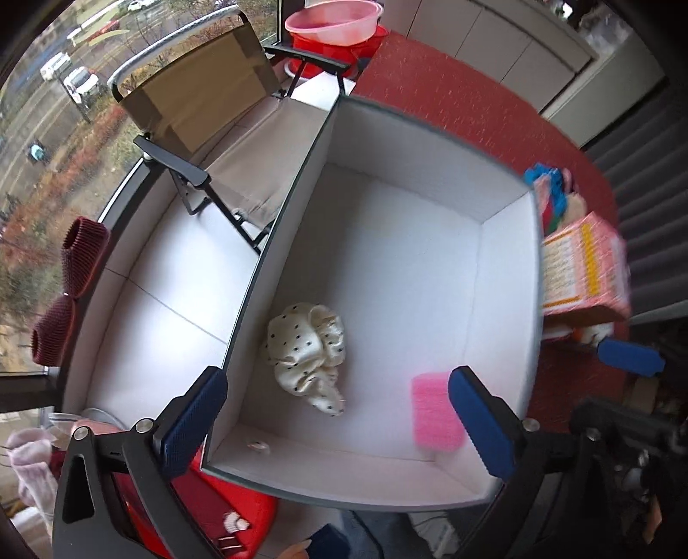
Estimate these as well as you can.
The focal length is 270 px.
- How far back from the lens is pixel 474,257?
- 10 inches
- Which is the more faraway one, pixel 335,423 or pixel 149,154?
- pixel 149,154
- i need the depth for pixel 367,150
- 9 inches
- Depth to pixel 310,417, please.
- 8 inches
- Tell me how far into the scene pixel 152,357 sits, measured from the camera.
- 27 inches
